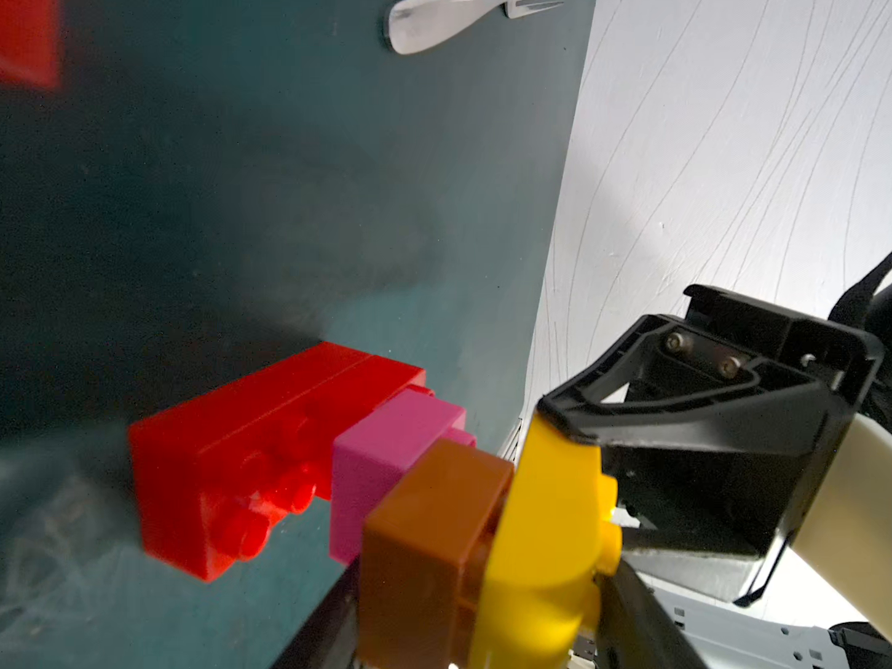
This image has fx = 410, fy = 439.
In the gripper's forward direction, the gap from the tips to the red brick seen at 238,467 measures 0.8 cm.
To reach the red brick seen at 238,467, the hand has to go left.
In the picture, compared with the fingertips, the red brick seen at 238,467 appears higher.
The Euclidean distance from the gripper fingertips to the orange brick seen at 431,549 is 3.2 cm.
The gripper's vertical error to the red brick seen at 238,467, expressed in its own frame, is 2.4 cm up.
